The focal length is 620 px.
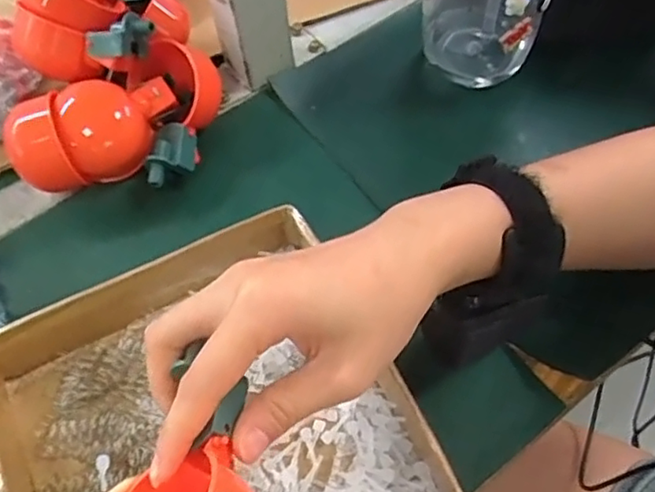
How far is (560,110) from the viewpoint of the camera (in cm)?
45.5

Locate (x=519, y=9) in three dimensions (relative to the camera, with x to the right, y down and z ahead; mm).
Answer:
(120, -147, 385)

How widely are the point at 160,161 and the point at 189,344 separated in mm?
180

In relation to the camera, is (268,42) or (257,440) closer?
(257,440)

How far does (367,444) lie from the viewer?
12.45 inches

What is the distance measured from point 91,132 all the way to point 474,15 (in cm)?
29.2

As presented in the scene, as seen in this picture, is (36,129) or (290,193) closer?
(36,129)

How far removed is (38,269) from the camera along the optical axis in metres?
0.410

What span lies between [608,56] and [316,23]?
0.235m

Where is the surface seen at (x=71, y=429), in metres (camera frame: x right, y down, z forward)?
(-0.128, 0.091, 0.315)

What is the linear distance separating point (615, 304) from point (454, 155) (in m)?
0.147

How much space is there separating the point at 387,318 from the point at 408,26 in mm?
306

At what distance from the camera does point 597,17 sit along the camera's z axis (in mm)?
452

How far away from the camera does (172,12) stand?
45.4cm

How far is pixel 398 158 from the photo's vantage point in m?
0.437

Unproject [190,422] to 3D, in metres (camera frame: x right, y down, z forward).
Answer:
(-0.051, 0.066, 0.234)

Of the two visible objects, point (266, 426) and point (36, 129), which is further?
point (36, 129)

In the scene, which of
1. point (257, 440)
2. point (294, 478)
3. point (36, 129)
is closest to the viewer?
point (257, 440)

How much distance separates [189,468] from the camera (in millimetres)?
256

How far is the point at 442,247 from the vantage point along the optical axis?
0.262 meters

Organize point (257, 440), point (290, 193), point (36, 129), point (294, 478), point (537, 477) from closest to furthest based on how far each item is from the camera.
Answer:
point (257, 440)
point (294, 478)
point (36, 129)
point (290, 193)
point (537, 477)

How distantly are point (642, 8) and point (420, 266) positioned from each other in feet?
1.018

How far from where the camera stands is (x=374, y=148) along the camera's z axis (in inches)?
17.45
